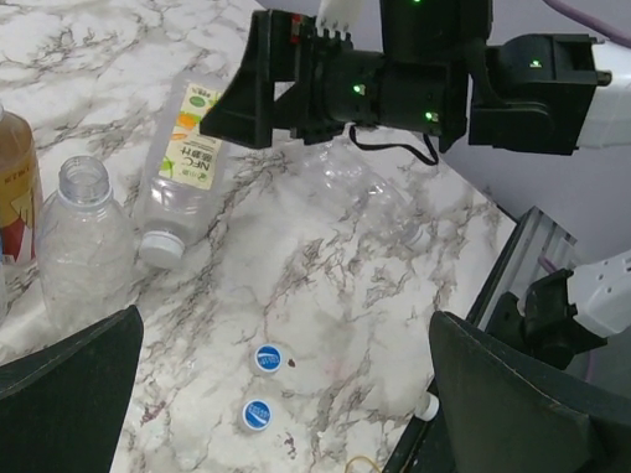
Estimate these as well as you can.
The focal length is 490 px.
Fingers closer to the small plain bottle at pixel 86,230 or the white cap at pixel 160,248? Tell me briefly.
The small plain bottle is nearer.
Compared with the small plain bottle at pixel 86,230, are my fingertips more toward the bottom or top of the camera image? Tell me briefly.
The fingertips are nearer the bottom of the camera image than the small plain bottle at pixel 86,230.
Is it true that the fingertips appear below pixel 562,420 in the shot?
No.
